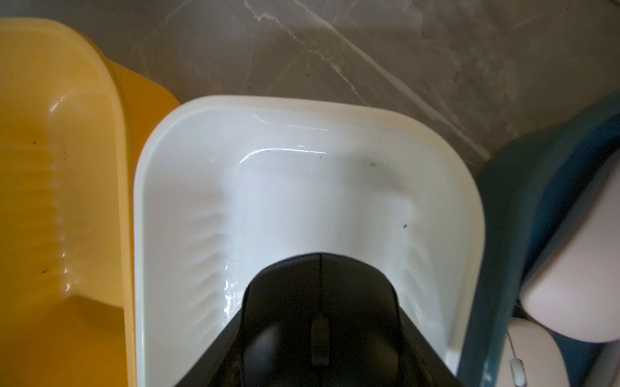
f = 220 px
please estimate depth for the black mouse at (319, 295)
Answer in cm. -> 6.7 cm
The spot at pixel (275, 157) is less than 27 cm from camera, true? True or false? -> true
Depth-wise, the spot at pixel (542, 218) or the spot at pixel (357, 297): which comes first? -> the spot at pixel (357, 297)
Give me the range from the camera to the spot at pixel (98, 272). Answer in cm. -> 21.0 cm
